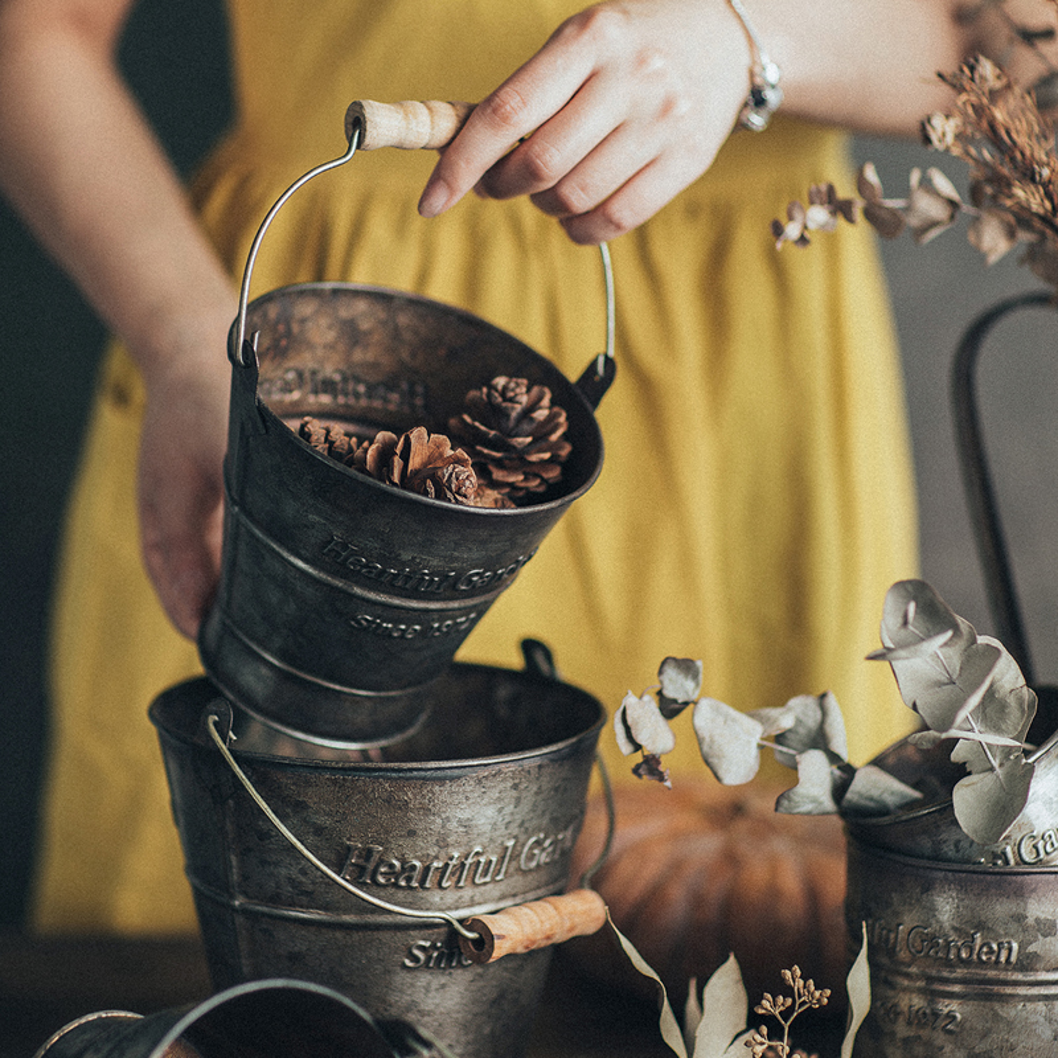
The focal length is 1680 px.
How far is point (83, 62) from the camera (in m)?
1.111
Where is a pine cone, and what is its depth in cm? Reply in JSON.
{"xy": [423, 467], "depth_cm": 71.5}
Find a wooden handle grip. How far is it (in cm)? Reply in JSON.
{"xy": [534, 925], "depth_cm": 74.6}
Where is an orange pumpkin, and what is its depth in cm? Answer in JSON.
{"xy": [718, 886], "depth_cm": 87.6}
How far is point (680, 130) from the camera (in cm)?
82.4
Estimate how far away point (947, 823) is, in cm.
69.5
